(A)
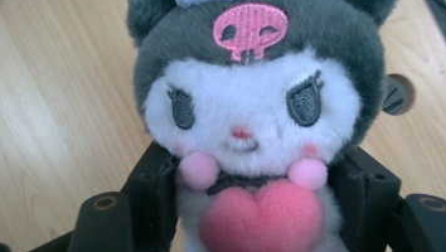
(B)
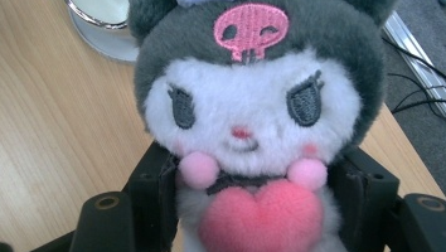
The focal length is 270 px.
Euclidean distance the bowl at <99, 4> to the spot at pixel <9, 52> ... 127mm
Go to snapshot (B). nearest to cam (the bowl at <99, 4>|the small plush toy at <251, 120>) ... the small plush toy
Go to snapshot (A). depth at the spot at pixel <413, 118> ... 315mm
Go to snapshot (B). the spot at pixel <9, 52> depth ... 336mm
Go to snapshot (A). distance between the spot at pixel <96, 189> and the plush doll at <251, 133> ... 277mm
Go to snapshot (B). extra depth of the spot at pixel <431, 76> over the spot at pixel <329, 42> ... 983mm
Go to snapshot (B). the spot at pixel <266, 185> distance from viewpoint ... 76mm
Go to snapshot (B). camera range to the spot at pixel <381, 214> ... 71mm
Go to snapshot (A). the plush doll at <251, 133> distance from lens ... 72mm
